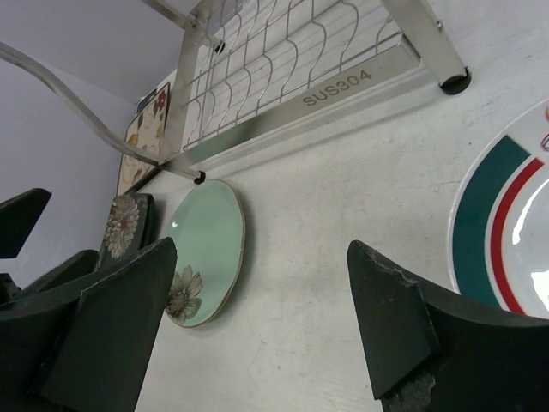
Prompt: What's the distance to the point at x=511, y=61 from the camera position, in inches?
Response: Around 9.8in.

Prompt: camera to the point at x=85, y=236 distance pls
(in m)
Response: The depth is 0.792m.

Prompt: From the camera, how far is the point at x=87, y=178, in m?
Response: Somewhere near 0.815m.

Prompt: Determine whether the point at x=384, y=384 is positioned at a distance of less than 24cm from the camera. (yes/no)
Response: Yes.

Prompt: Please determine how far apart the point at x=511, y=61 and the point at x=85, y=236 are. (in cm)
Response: Roughly 84.7cm.

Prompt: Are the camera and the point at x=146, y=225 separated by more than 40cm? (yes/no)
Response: Yes.

